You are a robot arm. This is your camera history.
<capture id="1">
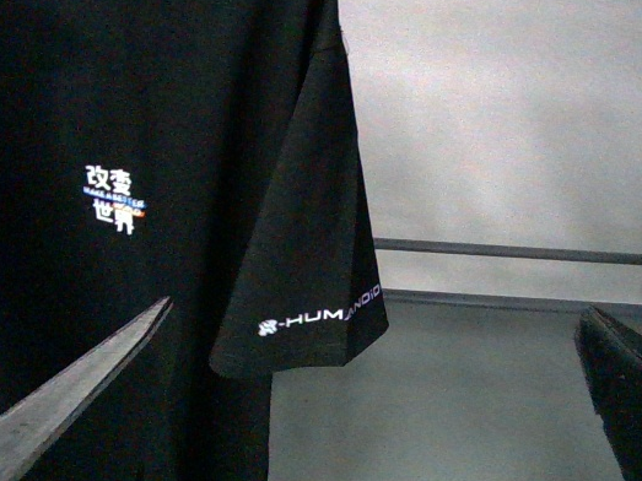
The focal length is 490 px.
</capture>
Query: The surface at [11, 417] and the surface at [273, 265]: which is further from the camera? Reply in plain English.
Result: Probably the surface at [273, 265].
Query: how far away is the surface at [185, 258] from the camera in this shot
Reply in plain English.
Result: Somewhere near 13.9 in.
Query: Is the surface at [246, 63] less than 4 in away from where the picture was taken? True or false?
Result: false
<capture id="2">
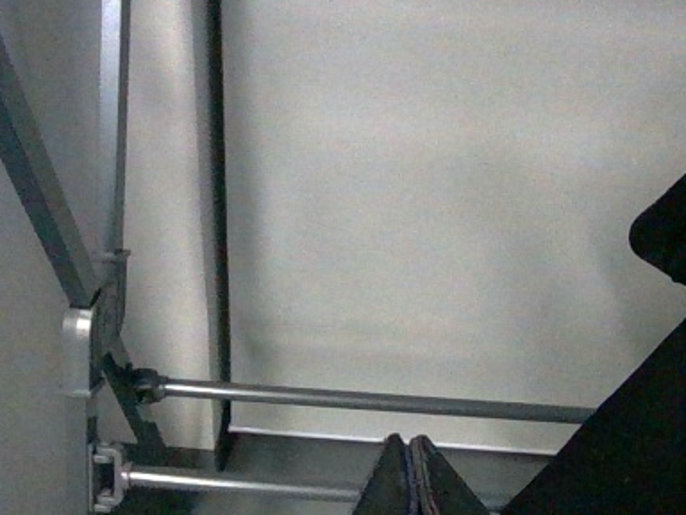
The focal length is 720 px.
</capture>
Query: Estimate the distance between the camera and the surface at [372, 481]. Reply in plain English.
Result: 3.3 in.
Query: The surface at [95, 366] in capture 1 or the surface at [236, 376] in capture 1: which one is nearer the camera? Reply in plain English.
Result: The surface at [95, 366] in capture 1.
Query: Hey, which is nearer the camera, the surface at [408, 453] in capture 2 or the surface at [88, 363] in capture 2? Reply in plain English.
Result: The surface at [408, 453] in capture 2, by the look of it.
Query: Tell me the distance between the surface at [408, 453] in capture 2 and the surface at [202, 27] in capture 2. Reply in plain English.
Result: Approximately 40.7 in.
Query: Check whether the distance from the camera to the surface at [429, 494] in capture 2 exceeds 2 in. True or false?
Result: true
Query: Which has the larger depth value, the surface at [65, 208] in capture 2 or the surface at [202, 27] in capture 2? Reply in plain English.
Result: Looks like the surface at [202, 27] in capture 2.
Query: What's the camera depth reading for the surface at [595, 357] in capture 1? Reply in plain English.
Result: Close to 3.7 in.
